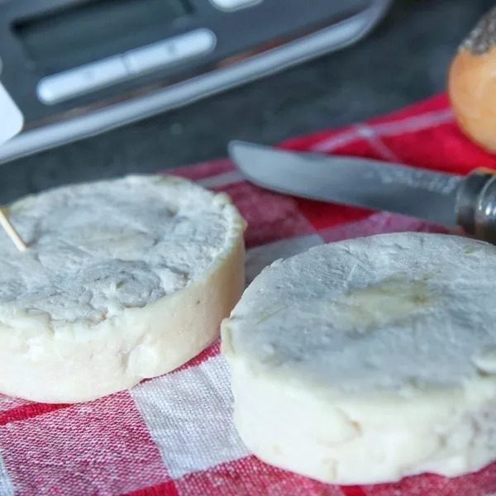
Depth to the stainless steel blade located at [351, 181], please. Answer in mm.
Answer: 382
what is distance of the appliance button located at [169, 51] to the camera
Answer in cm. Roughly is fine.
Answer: 42
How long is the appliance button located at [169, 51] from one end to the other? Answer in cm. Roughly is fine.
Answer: 3
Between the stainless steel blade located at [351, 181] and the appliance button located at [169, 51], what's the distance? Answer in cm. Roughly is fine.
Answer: 9
